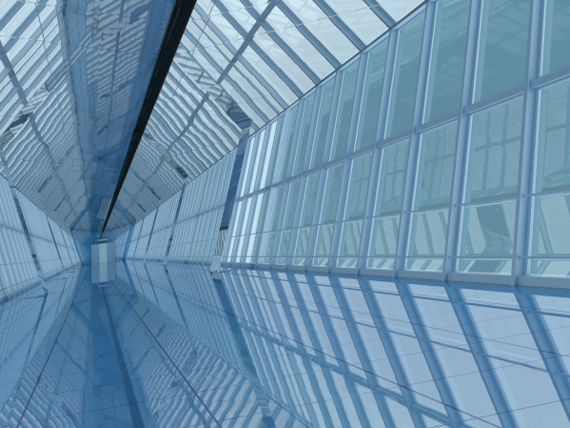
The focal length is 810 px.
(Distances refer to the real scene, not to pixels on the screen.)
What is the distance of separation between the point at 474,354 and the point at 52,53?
911cm

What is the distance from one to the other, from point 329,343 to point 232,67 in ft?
28.6

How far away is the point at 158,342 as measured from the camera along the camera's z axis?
8709mm

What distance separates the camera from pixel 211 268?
2716 cm

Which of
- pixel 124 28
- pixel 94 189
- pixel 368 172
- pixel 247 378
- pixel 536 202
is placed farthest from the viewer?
pixel 94 189

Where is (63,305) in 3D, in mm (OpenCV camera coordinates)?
(-4424, 1659, 17951)

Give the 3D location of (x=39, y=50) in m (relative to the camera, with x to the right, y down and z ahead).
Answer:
(-3.78, -2.43, 12.48)

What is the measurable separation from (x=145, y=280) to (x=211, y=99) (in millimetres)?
9215

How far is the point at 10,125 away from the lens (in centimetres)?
2073

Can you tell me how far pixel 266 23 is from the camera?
11.8 meters

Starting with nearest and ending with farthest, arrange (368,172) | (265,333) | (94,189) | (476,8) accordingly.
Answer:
(265,333) → (476,8) → (368,172) → (94,189)

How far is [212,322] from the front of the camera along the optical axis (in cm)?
1003

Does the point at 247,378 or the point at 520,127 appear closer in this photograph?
the point at 247,378

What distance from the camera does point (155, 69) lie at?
13657mm

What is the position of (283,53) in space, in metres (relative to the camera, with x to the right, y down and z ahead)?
(-0.06, -2.88, 15.00)

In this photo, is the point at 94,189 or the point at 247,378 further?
the point at 94,189

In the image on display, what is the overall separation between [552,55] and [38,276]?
26.9 meters

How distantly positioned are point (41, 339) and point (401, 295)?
14.1ft

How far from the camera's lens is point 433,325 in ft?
23.6

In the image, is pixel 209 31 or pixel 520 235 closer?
pixel 520 235

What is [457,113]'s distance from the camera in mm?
12020

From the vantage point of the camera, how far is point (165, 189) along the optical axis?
168 ft

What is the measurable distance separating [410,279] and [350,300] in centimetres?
236
